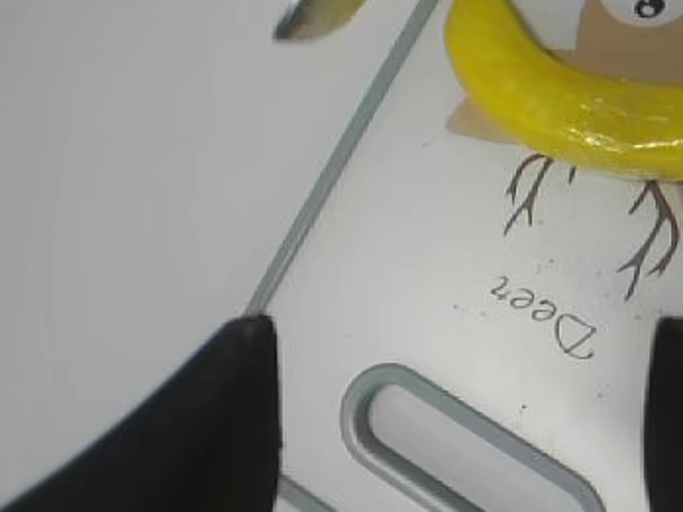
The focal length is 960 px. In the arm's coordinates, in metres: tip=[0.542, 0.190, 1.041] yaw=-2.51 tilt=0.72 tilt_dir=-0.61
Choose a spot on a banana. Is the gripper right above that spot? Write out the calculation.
Banana: pixel (623, 126)
Spot straight below the gripper: (642, 435)
Offset right in the image ≈ 0.003 m
Offset up in the image ≈ 0.106 m
Image right, in the arm's axes = (cos(yaw), sin(yaw)) = (cos(-2.51), sin(-2.51)) = (-0.807, -0.590)
Image up, in the arm's axes = (-sin(yaw), cos(yaw)) = (0.590, -0.807)
Move = offset right × image right + offset up × image up = 0.003 × (-0.807, -0.590) + 0.106 × (0.590, -0.807) = (0.060, -0.087) m
New position = tip + move = (0.542, 0.190) + (0.060, -0.087) = (0.602, 0.103) m
Distance to move = √(0.060² + (-0.087)²) = 0.106 m
Lined up (within 0.02 m)? 0.106 ≥ 0.02, so no
